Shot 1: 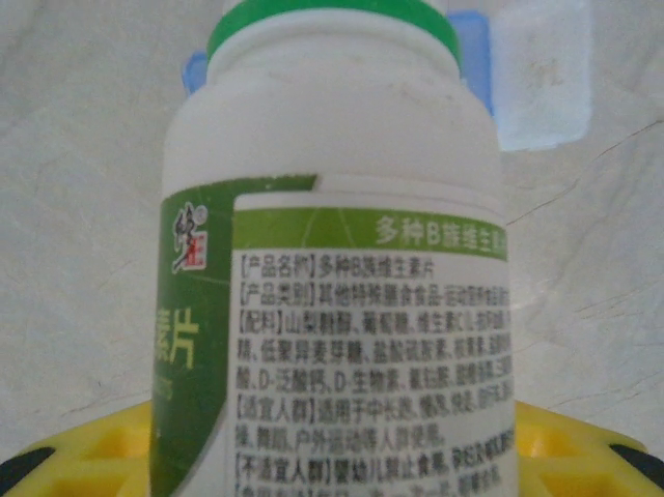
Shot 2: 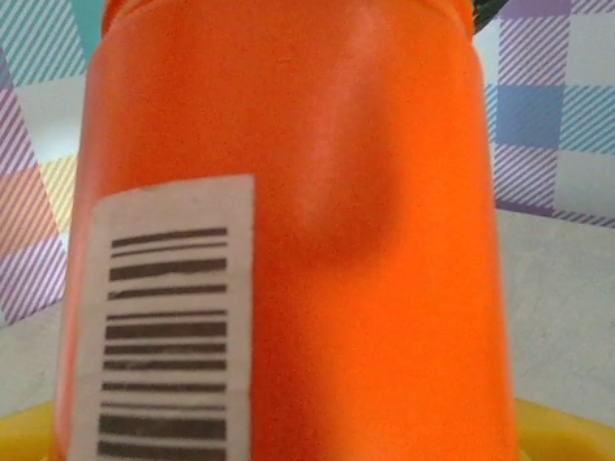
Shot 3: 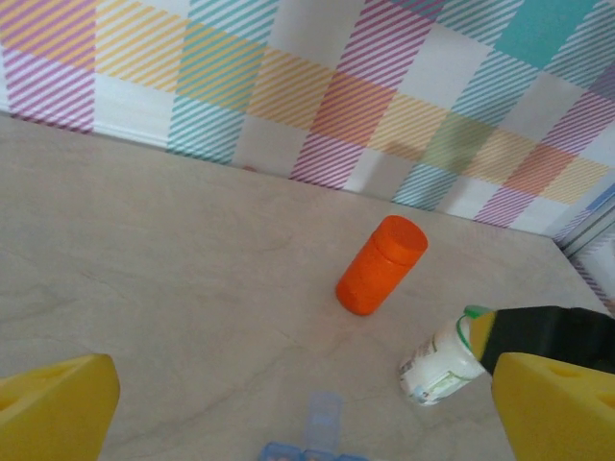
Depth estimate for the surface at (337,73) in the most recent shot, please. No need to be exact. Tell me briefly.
458mm.
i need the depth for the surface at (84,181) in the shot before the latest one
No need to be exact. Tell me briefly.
59mm.
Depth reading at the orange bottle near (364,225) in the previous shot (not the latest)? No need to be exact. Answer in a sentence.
Its depth is about 50mm.
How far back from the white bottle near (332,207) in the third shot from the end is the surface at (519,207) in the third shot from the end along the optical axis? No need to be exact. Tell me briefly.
Around 109mm deeper.
